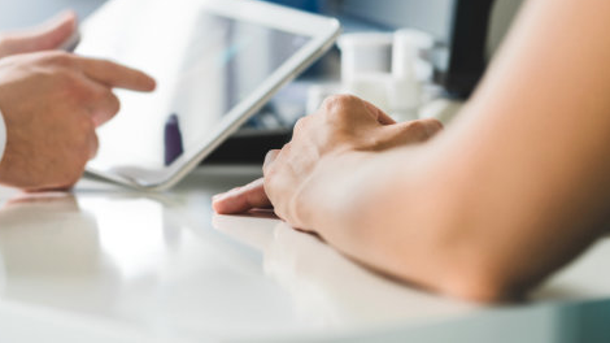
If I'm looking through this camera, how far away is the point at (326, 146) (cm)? 128.9 cm
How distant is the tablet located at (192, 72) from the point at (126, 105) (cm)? 6.7 cm
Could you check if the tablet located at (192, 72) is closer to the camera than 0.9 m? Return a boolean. False
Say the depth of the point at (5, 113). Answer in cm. 150.2 cm
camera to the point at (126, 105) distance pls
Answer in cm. 158.4 cm
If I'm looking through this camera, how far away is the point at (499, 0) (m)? 1.699 m
